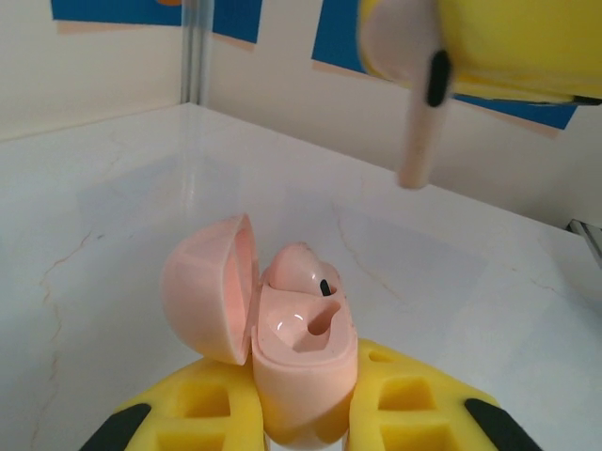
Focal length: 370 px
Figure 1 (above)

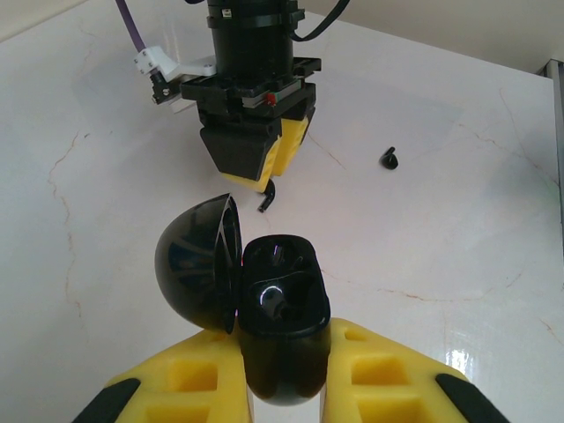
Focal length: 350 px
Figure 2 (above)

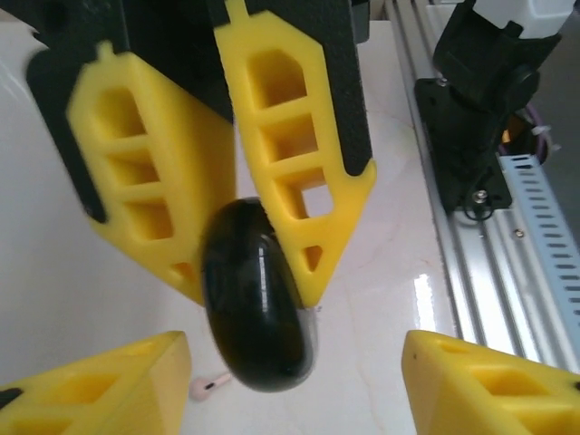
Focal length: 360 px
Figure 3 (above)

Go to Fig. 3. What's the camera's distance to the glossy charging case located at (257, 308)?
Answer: Approx. 2.9 inches.
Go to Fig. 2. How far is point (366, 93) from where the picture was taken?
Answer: Approx. 17.6 inches.
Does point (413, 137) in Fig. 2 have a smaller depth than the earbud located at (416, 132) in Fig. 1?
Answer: No.
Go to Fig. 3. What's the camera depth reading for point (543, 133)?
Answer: Approx. 16.4 inches.
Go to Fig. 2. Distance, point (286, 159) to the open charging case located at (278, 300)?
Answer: Approx. 9.4 inches.
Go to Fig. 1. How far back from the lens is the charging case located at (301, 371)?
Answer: Approx. 2.4 inches.
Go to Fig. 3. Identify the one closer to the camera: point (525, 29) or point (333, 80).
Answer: Point (333, 80).
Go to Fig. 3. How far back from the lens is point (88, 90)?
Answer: Approx. 2.9 inches.
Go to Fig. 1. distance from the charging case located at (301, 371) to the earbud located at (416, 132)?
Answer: Approx. 1.7 inches.
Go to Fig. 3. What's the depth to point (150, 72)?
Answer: Approx. 2.9 inches.
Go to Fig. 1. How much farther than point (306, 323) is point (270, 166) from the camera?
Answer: Approx. 17.8 inches.
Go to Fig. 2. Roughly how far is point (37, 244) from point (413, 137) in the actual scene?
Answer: Approx. 15.3 inches.
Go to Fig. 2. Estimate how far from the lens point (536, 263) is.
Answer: Approx. 12.1 inches.
